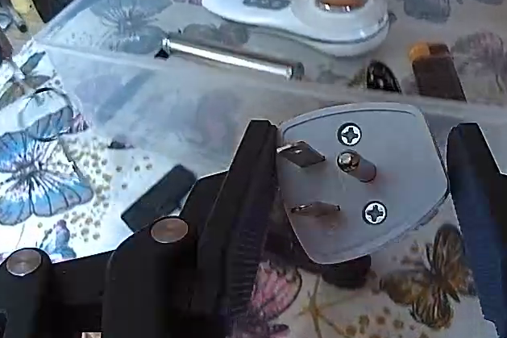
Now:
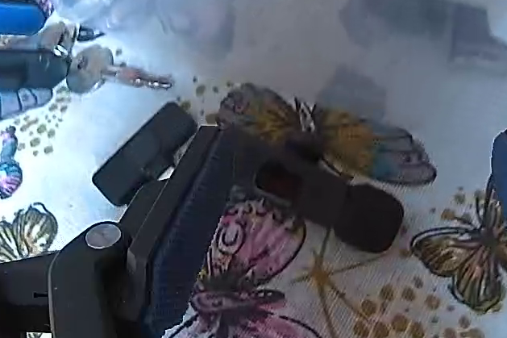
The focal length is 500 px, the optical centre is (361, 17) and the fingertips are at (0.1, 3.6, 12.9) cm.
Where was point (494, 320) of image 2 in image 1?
[446, 334]
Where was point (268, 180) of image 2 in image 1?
[272, 244]
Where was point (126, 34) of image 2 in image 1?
[149, 145]
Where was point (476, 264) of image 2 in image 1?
[430, 295]
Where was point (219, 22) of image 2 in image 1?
[222, 134]
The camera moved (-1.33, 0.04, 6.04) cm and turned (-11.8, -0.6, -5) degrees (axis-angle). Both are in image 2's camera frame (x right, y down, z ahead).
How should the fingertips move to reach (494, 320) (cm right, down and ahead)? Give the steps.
Same point in image 1: (446, 334)
Lens distortion: too large to triangulate
Depth ≈ 12.1 cm
Right of the camera ≈ 3.8 cm
Down from the camera ≈ 8.7 cm
From the fingertips = (right, down, depth) − fingertips = (3.8, 8.7, 12.1) − (0.1, 3.6, 12.9) = (3.7, 5.1, -0.8) cm
Would the fingertips close on that exact spot? no
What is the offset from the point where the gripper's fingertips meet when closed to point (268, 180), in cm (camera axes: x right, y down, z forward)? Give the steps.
Same point in image 1: (272, 244)
Lens distortion: too large to triangulate
Depth ≈ 14.2 cm
Right of the camera ≈ -2.8 cm
Down from the camera ≈ 4.9 cm
From the fingertips = (right, down, depth) − fingertips = (-2.8, 4.9, 14.2) − (0.1, 3.6, 12.9) = (-2.9, 1.3, 1.3) cm
Would the fingertips close on that exact spot? maybe
